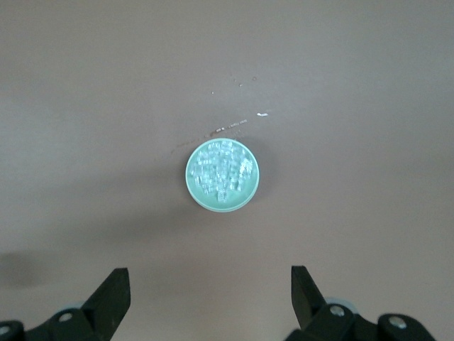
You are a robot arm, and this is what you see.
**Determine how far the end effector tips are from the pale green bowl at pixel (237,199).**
35.8 cm

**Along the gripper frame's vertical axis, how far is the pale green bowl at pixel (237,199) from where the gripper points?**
down 3.4 cm

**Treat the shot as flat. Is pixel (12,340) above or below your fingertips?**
below

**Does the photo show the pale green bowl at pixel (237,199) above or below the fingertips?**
above

